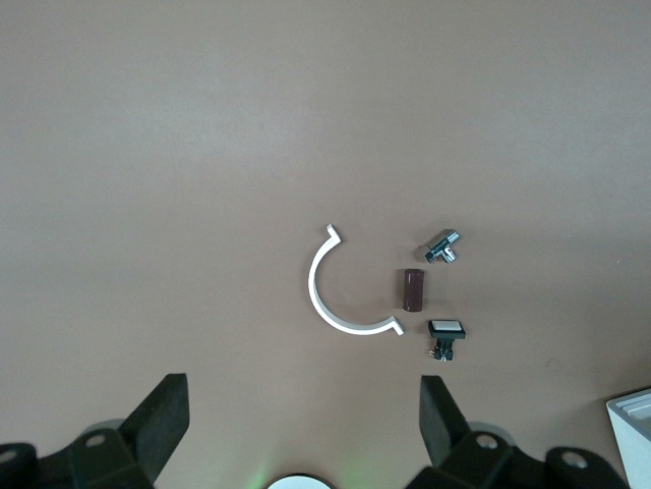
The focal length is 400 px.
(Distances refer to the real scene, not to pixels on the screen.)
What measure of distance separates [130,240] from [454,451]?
0.625 meters

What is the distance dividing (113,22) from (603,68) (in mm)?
692

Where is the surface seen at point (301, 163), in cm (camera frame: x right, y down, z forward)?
(-4.0, -12.6, 58.4)

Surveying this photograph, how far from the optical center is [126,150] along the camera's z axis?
0.595 metres

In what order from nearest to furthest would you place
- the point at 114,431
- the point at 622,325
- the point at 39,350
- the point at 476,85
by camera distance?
the point at 114,431, the point at 476,85, the point at 622,325, the point at 39,350

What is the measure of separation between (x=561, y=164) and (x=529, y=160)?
0.047m

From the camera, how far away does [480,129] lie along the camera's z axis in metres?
0.562

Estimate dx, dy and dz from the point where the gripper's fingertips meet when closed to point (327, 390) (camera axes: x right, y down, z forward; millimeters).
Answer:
(8, 173, 488)

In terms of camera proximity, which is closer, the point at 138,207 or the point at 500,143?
the point at 500,143

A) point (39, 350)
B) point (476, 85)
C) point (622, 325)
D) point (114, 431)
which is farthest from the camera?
point (39, 350)

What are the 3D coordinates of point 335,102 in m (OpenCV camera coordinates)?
(0.009, -0.210, 0.565)

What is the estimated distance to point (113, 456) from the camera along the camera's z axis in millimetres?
98

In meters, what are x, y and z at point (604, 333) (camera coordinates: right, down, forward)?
(0.430, 0.132, 0.609)

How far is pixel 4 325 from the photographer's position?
0.661m

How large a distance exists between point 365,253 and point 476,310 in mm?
195

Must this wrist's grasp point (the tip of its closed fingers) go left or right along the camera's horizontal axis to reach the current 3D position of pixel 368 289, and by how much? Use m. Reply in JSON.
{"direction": "right", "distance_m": 0.073}

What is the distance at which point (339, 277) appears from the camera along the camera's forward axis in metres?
0.615

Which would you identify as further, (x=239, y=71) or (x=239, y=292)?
(x=239, y=292)

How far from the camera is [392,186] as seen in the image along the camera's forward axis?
0.584 metres

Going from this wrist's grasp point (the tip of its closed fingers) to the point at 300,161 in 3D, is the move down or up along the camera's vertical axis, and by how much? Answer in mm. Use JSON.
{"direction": "up", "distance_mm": 191}

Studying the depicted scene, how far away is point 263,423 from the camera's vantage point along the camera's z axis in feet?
2.199

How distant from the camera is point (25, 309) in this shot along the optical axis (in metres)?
0.654

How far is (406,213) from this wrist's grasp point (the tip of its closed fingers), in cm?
45.9

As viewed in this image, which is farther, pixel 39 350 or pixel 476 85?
pixel 39 350

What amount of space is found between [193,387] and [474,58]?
67.0 cm

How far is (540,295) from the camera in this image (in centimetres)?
60.3

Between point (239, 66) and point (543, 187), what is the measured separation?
0.475 metres
